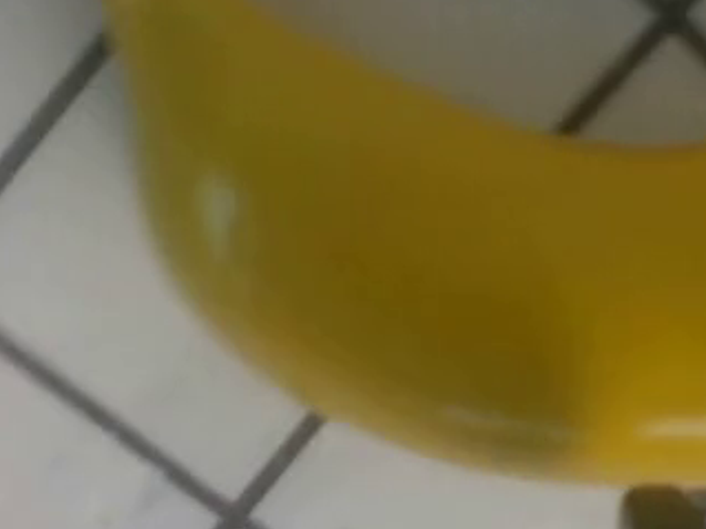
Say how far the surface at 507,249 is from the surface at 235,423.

Somewhere around 5.4 cm.

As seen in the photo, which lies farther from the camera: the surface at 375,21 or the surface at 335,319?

The surface at 375,21 sits farther back.

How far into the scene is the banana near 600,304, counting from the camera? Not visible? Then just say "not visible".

The camera is 14.6 cm from the banana near 600,304.

